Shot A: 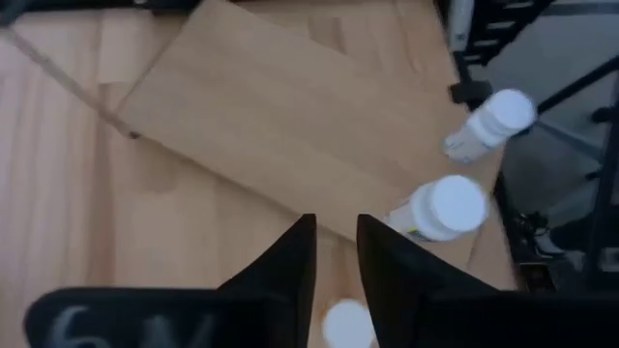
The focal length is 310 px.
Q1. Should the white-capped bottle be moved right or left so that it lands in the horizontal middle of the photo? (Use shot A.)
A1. Left.

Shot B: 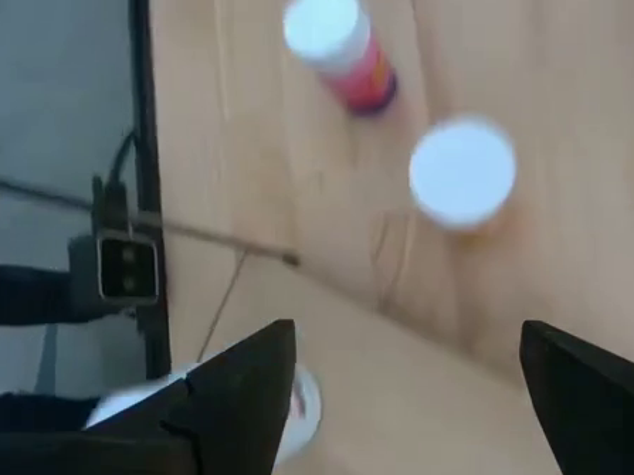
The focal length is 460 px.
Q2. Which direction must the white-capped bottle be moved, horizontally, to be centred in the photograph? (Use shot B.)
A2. Left.

